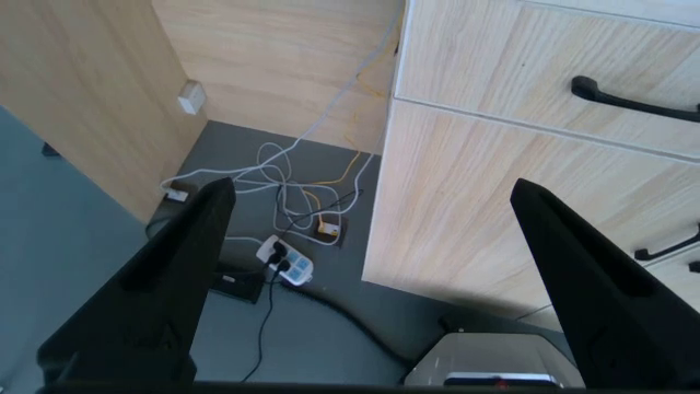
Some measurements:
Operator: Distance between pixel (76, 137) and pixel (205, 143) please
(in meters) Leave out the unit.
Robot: 0.415
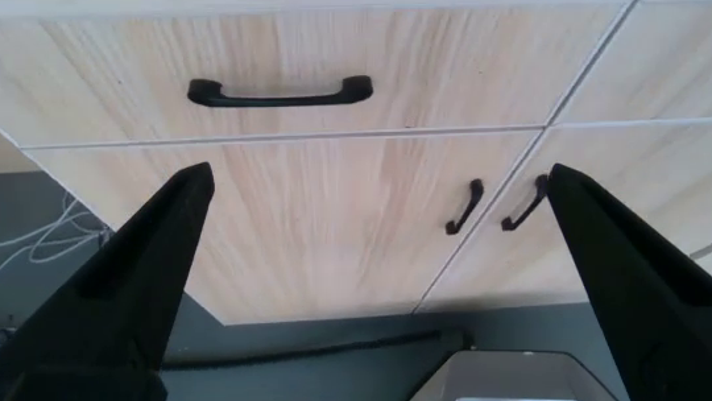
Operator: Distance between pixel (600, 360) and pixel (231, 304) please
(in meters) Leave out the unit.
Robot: 0.852
